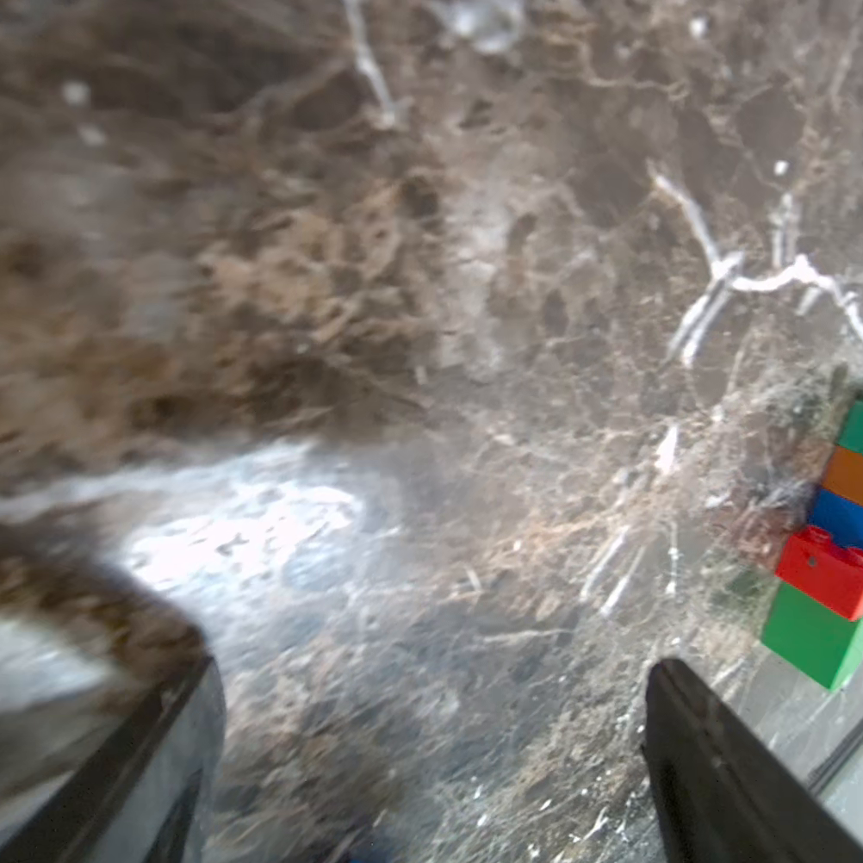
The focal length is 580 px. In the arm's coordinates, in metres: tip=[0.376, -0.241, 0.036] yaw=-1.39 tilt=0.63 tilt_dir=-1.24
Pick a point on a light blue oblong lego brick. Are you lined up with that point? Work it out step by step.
Light blue oblong lego brick: at (857, 526)
Where the gripper would land if lowered vertically: (357, 601)
Offset right in the image ≈ 0.227 m
Offset up in the image ≈ -0.070 m (measured parallel to the ground, though from here the point appears above the landing spot)
Image right, in the arm's axes = (cos(yaw), sin(yaw)) = (cos(-1.39), sin(-1.39)) = (0.180, -0.984)
Image up, in the arm's axes = (-sin(yaw), cos(yaw)) = (0.984, 0.180)
Move = offset right * image right + offset up * image up = 0.227 * (0.180, -0.984) + (-0.070) * (0.984, 0.180) = (-0.028, -0.236) m
Target = tip + move = (0.376, -0.241) + (-0.028, -0.236) = (0.348, -0.477) m
Distance to move = sqrt((-0.028)^2 + (-0.236)^2) = 0.238 m
Lined up (within 0.02 m)? 0.238 >= 0.02, so no
